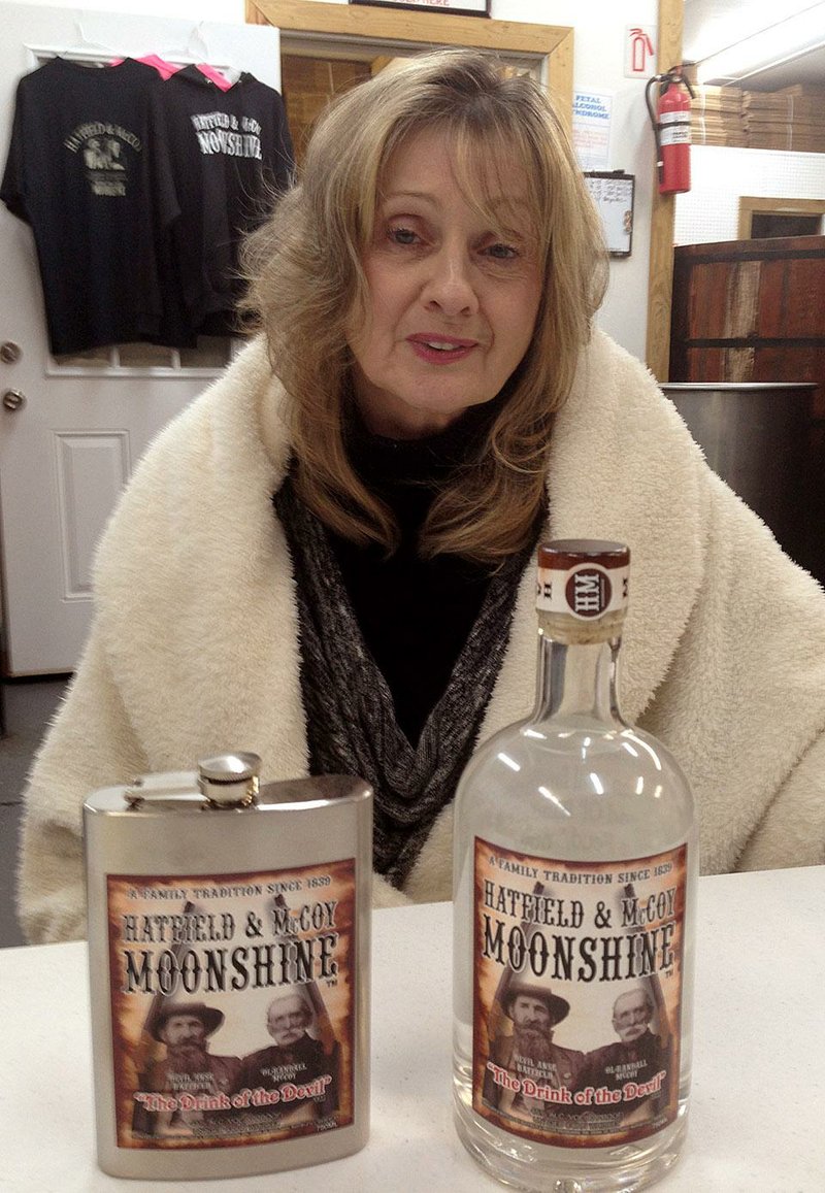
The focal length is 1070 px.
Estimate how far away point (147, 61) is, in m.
3.002
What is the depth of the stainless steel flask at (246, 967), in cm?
39.9
